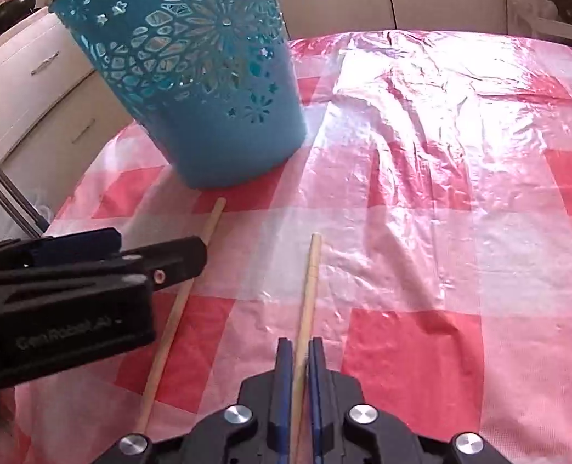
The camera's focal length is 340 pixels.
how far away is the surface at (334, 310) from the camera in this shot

approx. 0.135 m

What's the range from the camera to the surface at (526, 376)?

approx. 0.090 m

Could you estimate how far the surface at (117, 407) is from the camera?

approx. 0.132 m

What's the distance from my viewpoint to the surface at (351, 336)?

approx. 0.126 m

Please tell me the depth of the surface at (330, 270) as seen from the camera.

approx. 0.149 m

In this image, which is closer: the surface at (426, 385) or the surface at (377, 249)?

the surface at (426, 385)

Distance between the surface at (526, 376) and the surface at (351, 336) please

approx. 0.072 m

